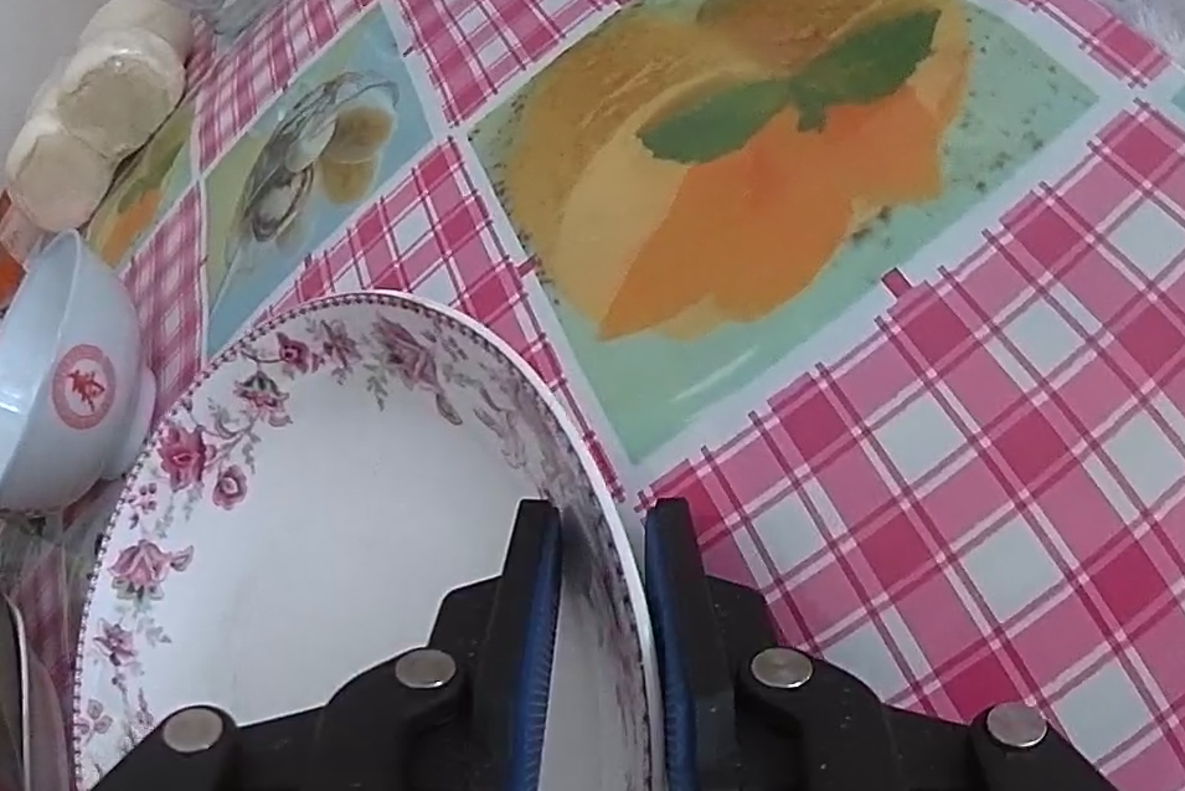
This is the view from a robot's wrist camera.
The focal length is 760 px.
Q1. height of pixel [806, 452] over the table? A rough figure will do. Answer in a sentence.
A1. Relative to the table, the height of pixel [806, 452] is 0 cm.

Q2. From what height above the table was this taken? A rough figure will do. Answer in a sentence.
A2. The camera is 12 cm above the table.

